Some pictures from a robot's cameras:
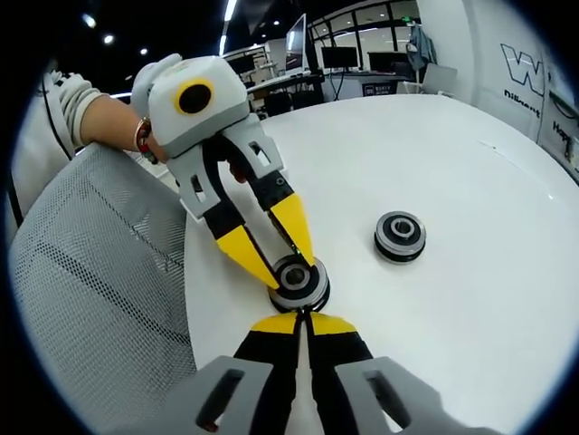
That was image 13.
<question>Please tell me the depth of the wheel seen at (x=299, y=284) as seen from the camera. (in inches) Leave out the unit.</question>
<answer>4.7</answer>
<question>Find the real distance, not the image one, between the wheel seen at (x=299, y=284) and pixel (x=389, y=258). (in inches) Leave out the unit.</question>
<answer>2.8</answer>
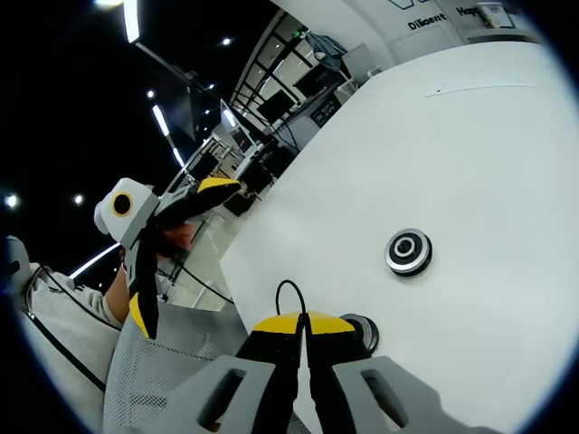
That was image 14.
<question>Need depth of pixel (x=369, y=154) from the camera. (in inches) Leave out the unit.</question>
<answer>12.4</answer>
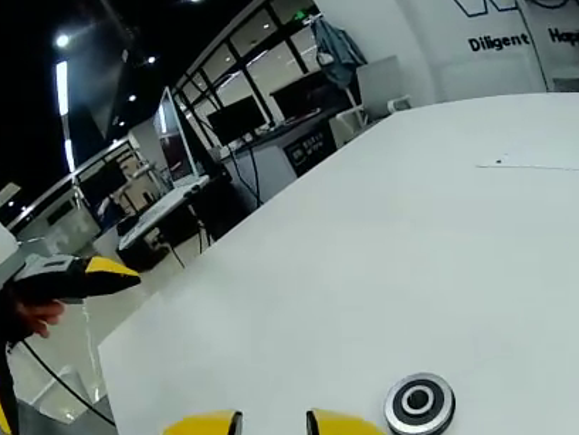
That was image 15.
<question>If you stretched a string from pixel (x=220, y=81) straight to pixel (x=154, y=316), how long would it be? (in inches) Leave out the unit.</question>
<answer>185.3</answer>
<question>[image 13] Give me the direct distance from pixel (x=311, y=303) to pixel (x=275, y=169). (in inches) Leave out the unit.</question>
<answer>3.6</answer>
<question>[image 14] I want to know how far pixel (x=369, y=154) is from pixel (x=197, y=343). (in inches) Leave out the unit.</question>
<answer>16.5</answer>
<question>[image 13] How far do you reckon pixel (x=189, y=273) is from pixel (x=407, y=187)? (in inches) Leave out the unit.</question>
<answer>9.7</answer>
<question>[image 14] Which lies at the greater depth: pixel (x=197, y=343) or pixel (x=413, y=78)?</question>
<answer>pixel (x=413, y=78)</answer>
